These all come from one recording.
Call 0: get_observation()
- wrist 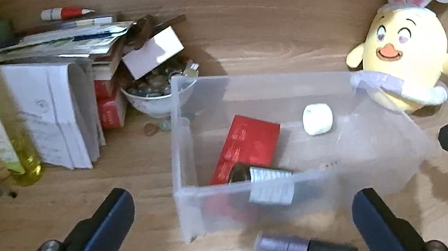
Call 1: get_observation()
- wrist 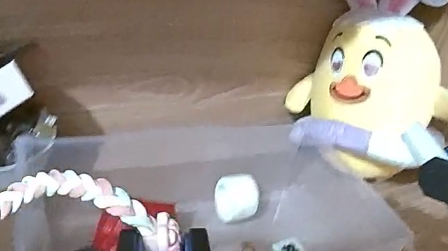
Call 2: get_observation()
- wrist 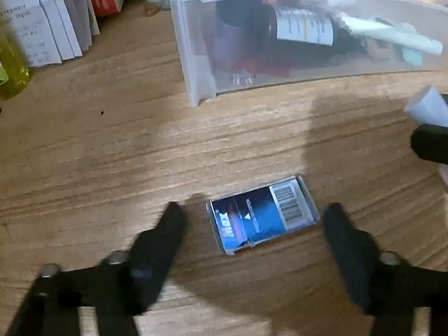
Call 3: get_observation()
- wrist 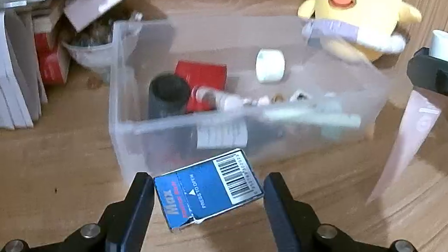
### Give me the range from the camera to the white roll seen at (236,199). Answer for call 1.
The depth is 35.2cm.

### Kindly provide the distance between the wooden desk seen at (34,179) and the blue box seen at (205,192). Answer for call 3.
18.4cm

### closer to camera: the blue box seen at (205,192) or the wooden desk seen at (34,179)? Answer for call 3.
That's the blue box.

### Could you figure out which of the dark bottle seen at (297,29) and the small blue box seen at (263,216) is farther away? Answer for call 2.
The dark bottle is the farther one.

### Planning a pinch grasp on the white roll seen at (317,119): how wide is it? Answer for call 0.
My estimate is 4.2cm.

